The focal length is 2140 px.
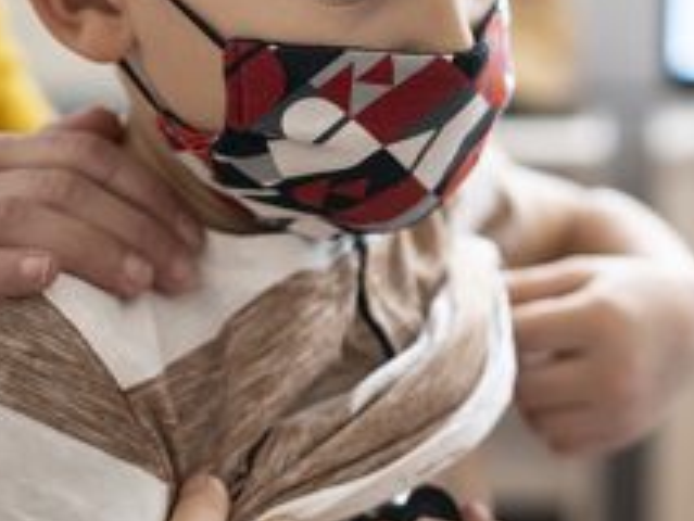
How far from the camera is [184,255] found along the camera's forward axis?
3.25 ft

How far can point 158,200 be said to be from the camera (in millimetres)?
1001

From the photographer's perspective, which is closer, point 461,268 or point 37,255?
point 37,255

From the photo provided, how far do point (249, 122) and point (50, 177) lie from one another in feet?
0.36

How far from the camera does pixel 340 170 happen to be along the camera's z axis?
0.95 meters

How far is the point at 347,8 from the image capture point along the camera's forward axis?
94cm

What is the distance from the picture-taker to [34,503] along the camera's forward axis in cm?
91

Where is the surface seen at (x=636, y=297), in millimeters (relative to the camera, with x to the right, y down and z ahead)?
(167, 22, 1225)

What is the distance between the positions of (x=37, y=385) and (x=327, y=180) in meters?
0.16

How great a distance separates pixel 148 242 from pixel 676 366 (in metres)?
0.41

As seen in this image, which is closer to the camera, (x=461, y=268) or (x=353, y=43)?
(x=353, y=43)

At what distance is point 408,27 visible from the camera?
940 mm

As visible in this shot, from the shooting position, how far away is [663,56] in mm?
2759

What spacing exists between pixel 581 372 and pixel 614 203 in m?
0.22

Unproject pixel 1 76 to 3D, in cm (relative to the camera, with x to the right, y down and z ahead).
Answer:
(-23, -12, 143)

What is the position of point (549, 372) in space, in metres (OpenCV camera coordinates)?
(0.11, 0.06, 1.20)

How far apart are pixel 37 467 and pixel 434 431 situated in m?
0.20

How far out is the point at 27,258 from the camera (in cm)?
94

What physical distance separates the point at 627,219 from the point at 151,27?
1.58 ft

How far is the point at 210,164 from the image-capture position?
98 cm
